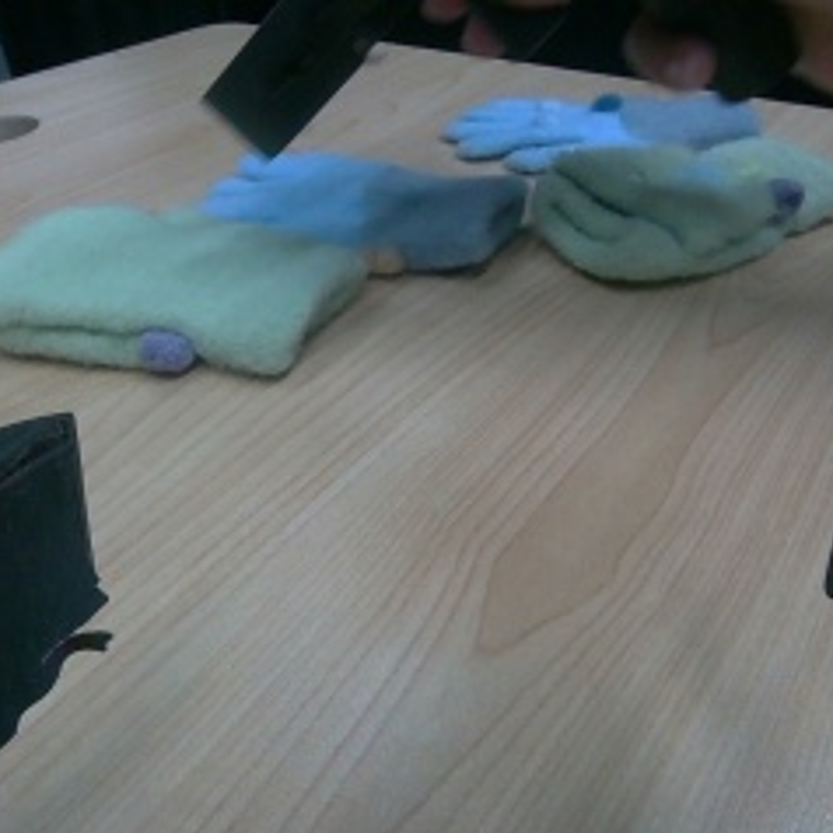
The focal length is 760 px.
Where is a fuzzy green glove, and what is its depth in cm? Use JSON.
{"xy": [652, 215], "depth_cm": 24.7}
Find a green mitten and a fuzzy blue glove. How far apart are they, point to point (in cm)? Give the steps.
Green mitten: pixel (106, 274), depth ≈ 23.0 cm
Fuzzy blue glove: pixel (526, 131), depth ≈ 34.8 cm
Difference across the image ≈ 17.3 cm
Depth difference = 34.8 − 23.0 = 11.8 cm
Total distance = √(difference across the image² + depth difference²) = √(17.3² + 11.8²) = 20.9 cm
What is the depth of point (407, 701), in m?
0.139
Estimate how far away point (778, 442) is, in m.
0.191
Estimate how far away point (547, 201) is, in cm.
26.6
